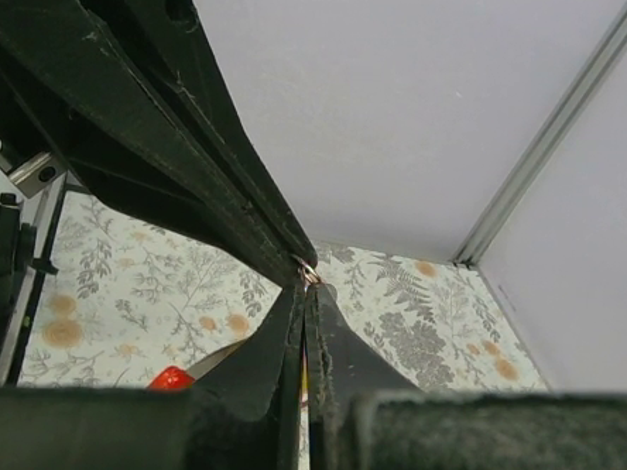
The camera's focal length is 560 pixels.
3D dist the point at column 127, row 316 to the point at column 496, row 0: 0.648 m
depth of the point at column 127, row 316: 0.624 m
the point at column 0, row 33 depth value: 0.114 m
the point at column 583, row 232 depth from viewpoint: 0.845 m
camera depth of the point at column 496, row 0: 0.772 m
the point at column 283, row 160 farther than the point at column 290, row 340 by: 0.766 m
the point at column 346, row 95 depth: 0.822 m
